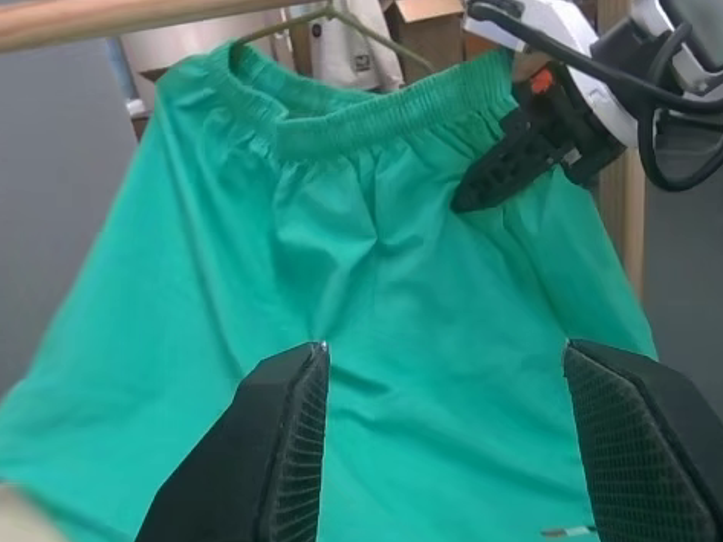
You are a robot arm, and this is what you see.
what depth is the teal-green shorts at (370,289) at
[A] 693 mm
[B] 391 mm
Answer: [B] 391 mm
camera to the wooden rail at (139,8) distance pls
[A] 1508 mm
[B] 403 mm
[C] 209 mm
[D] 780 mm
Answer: [B] 403 mm
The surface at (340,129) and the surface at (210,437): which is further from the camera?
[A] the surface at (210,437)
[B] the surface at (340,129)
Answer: [B] the surface at (340,129)
